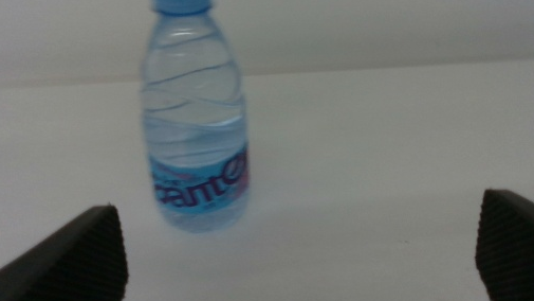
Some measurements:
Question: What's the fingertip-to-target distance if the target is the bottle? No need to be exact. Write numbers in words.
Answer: One hundred fifty-four millimetres

